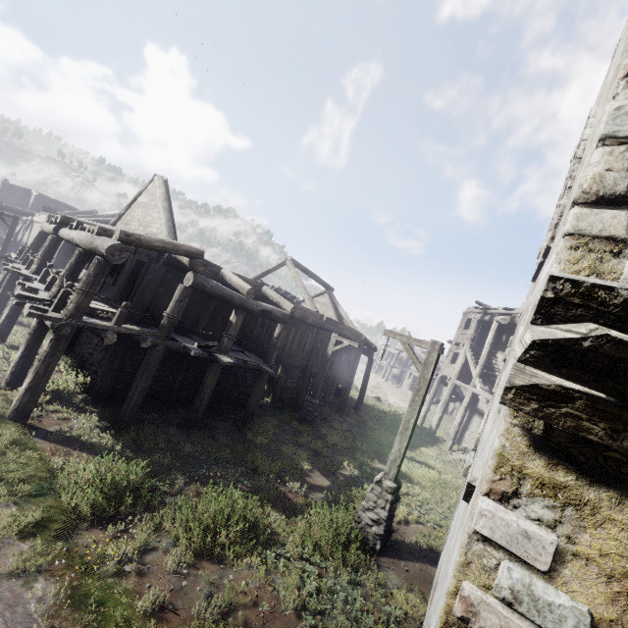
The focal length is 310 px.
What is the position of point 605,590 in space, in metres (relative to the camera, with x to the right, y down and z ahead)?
(2.66, 2.51, 2.86)

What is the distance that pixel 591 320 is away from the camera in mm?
2488

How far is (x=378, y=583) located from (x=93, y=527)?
5.38m

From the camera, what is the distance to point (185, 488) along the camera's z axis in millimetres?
7480

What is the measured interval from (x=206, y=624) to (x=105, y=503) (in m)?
2.92

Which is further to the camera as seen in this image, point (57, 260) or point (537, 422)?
point (57, 260)

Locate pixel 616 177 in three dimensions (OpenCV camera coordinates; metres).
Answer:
(3.25, -1.47, 3.37)

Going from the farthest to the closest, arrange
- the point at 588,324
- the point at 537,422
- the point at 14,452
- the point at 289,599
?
the point at 14,452
the point at 289,599
the point at 537,422
the point at 588,324

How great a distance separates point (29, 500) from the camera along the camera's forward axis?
17.5 feet

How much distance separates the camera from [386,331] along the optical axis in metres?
8.48

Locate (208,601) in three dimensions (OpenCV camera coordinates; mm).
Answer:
(-1552, 4238, 4621)

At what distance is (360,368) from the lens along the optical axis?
56.9 m

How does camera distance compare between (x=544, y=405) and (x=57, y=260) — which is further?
(x=57, y=260)

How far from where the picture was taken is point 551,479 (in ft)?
10.4

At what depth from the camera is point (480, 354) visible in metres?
22.5

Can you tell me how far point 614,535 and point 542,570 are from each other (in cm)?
73

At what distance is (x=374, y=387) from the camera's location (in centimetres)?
4316

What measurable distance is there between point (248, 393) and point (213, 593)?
34.8 feet

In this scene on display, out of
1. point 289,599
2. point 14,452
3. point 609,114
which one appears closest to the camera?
point 609,114

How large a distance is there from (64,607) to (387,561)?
5.97m

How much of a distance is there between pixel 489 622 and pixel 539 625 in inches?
17.3

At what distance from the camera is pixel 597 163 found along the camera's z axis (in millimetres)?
3553
